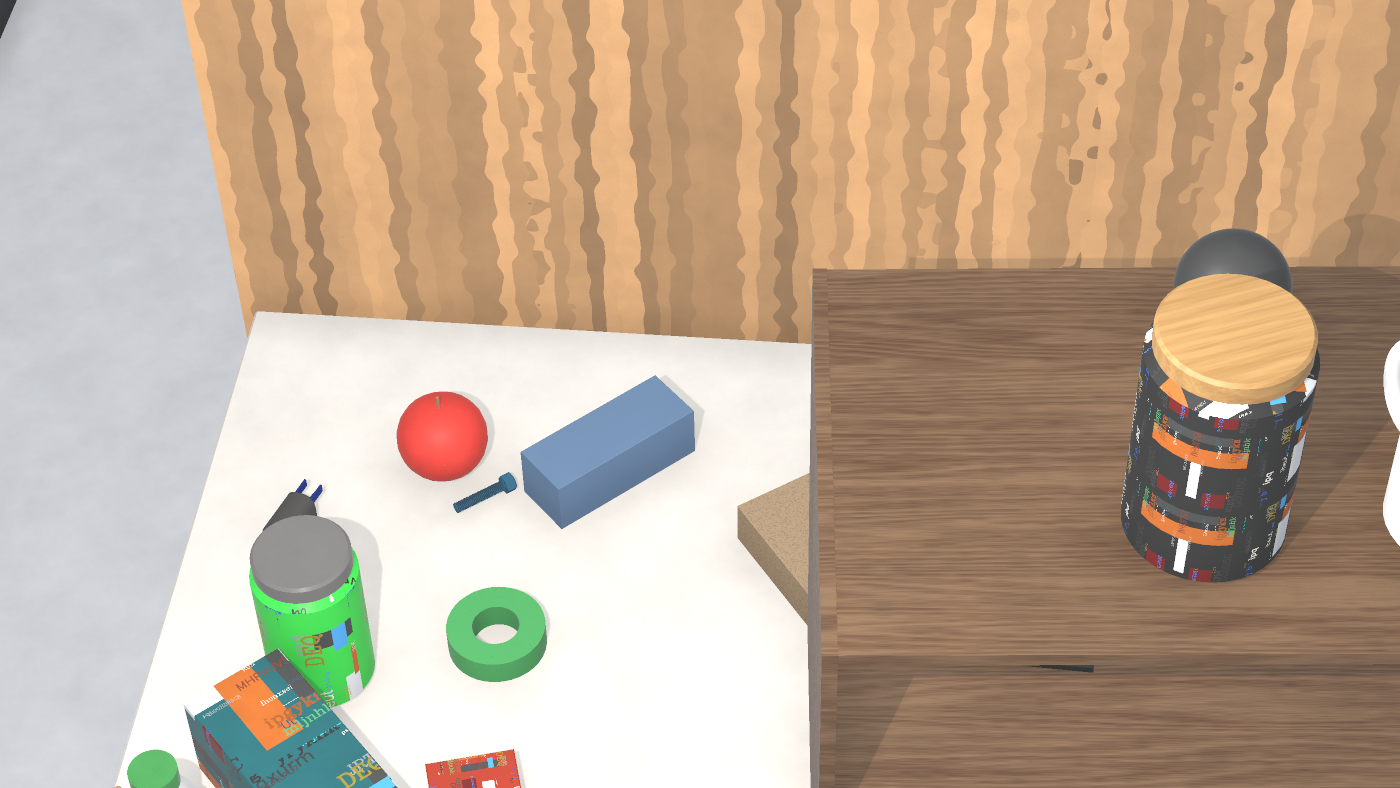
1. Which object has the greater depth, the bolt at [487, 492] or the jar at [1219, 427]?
the bolt
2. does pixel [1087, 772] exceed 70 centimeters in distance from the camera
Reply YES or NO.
YES
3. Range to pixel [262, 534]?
180 centimeters
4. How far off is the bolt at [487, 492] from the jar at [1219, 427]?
72 centimeters
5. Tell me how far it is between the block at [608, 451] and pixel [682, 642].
15 centimeters
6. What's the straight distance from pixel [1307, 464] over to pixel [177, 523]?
156 centimeters
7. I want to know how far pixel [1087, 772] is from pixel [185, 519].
144 centimeters
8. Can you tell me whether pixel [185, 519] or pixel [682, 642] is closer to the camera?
pixel [682, 642]
